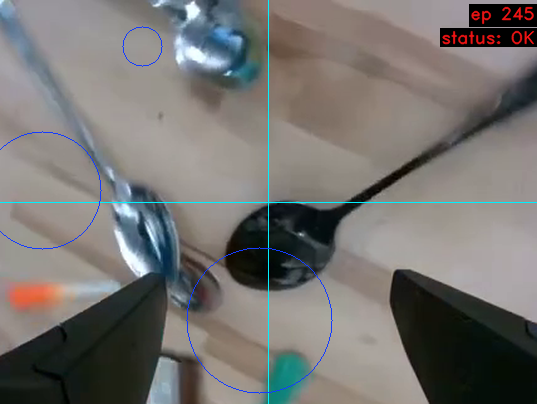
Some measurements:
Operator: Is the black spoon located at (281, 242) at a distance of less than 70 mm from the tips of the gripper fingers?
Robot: no
